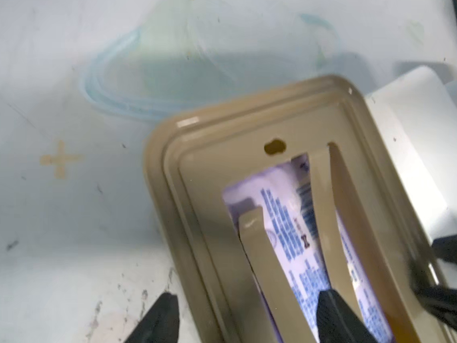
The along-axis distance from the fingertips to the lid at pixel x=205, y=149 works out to 45mm.
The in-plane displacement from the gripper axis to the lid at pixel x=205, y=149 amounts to 19mm left and 30mm up.
